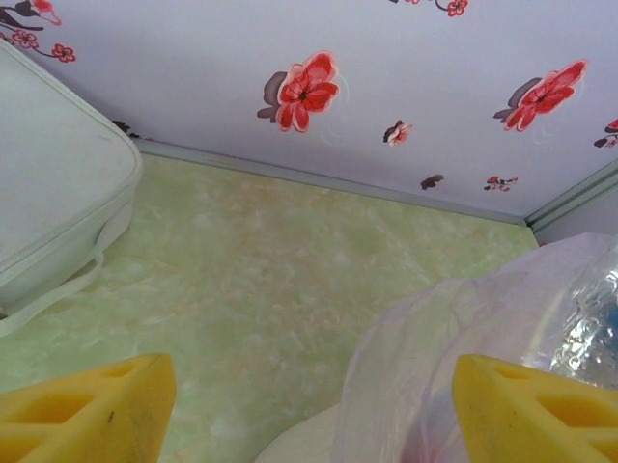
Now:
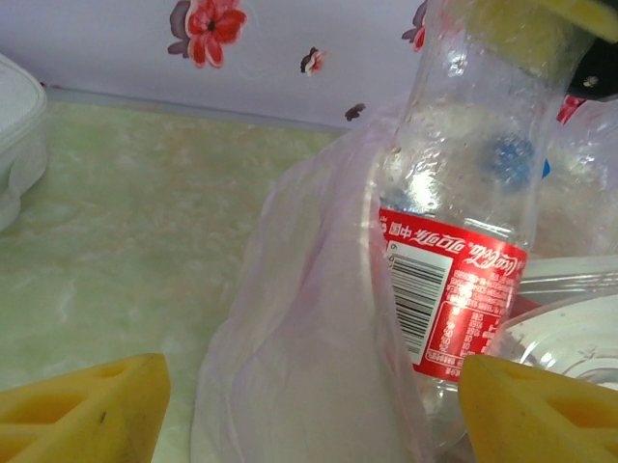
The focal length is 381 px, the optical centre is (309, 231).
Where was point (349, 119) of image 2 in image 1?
[424, 187]
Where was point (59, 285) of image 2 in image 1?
[123, 349]
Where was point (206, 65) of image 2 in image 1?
[291, 129]
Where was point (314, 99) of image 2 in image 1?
[391, 168]
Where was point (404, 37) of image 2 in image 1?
[496, 116]
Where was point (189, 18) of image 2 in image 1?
[283, 88]
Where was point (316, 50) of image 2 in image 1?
[402, 123]
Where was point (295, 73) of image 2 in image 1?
[377, 143]
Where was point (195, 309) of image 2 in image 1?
[249, 388]
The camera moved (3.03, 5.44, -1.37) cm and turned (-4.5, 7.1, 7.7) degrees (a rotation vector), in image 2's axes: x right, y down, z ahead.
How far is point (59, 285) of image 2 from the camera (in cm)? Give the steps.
Match in image 1: (123, 349)
Lens distortion: small
Without the rotation = (123, 349) rotated by (4.5, -7.1, -7.7) degrees = (83, 352)
Disparity in y = 352 - 285 = 67 px
Pixels from centre = 352 - 231 = 121 px
Depth = (focal length * move down - pixels from centre * move ahead) / disparity = (381 * 5.44 - 121 * (-1.37)) / 67 = (2072.64 - (-165.77)) / 67 = 2238.41 / 67 = 33.4 cm
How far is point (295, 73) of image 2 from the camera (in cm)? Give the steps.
Match in image 1: (377, 143)
Lens distortion: small
Without the rotation = (377, 143) rotated by (4.5, -7.1, -7.7) degrees = (316, 107)
Disparity in y = 107 - 73 = 34 px
Pixels from centre = 107 - 231 = -124 px
Depth = (focal length * move down - pixels from centre * move ahead) / disparity = (381 * 5.44 - (-124) * (-1.37)) / 34 = (2072.64 - 169.88) / 34 = 1902.76 / 34 = 56.0 cm
